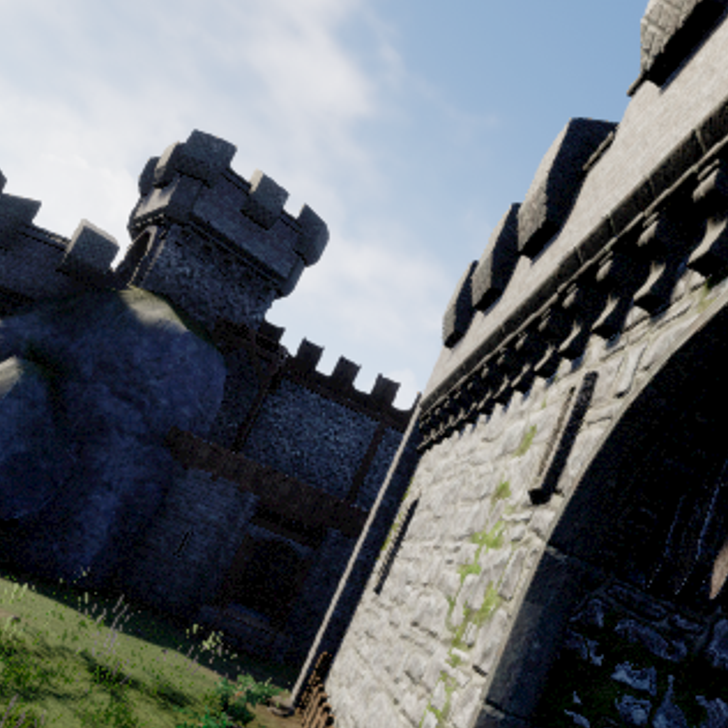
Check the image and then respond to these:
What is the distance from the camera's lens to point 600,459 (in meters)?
6.00

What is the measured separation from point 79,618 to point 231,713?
6171 mm

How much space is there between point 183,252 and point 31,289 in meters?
5.76

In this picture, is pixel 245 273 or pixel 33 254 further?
pixel 245 273

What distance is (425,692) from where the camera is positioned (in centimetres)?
863

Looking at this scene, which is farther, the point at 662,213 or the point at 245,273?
the point at 245,273

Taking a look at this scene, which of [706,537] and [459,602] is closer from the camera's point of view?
[706,537]

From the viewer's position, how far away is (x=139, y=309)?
28.7m

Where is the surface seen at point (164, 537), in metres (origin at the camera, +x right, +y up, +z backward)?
(-6.65, -6.09, -25.52)

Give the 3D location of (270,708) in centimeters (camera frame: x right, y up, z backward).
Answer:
(-207, -782, -1608)

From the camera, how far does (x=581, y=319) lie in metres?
8.94

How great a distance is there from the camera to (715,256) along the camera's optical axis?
5.89m

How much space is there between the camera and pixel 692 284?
6.40m

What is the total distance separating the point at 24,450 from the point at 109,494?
277cm

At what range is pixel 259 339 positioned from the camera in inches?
1246

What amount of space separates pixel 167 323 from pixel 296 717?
53.2ft

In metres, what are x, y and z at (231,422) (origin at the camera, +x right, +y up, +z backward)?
(-5.70, -2.85, -33.69)

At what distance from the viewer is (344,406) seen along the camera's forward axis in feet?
113

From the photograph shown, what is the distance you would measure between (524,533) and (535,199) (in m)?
6.21

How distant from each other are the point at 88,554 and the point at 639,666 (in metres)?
20.7

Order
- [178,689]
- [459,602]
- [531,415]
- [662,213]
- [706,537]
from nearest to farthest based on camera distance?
[706,537] < [662,213] < [459,602] < [531,415] < [178,689]

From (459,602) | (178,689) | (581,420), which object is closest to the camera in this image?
(581,420)

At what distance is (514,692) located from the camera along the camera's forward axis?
575cm
